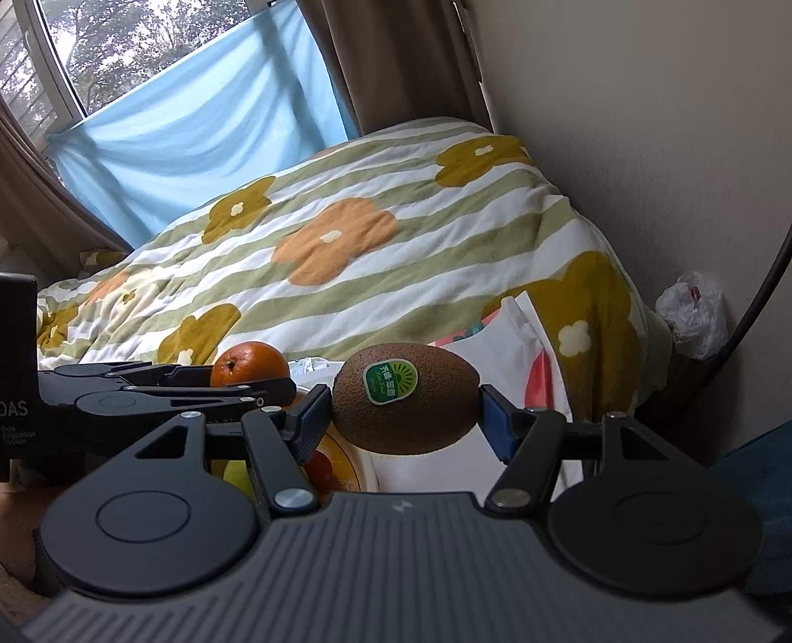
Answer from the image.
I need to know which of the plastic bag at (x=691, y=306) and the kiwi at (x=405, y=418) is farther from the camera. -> the plastic bag
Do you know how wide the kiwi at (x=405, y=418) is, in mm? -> 53mm
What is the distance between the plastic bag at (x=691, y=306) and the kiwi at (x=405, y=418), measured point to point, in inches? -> 25.1in
